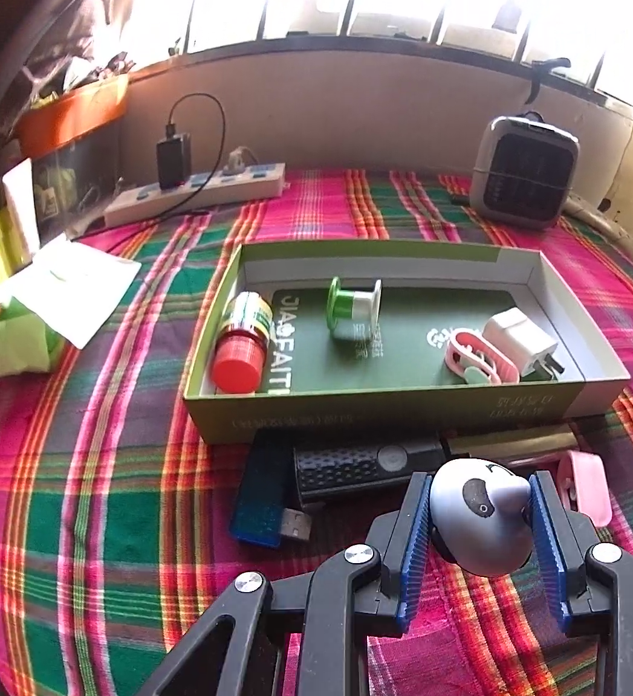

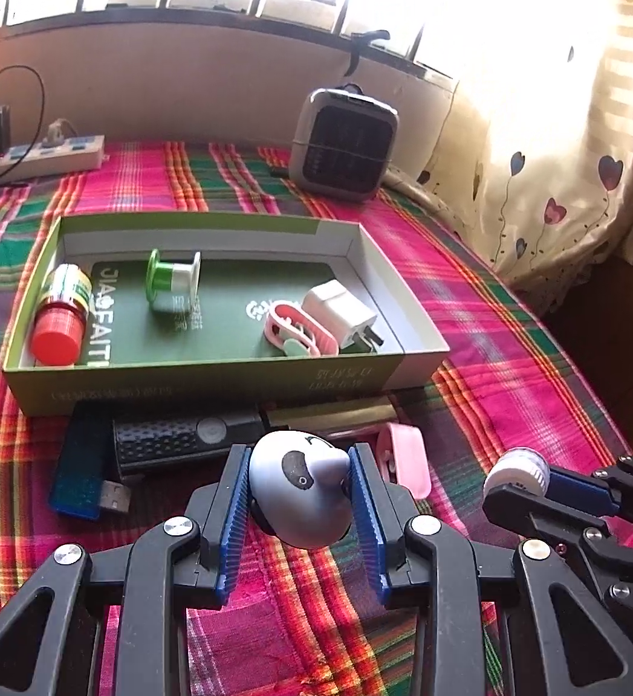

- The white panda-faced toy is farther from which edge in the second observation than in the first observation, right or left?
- right
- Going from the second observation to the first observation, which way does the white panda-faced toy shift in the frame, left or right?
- right
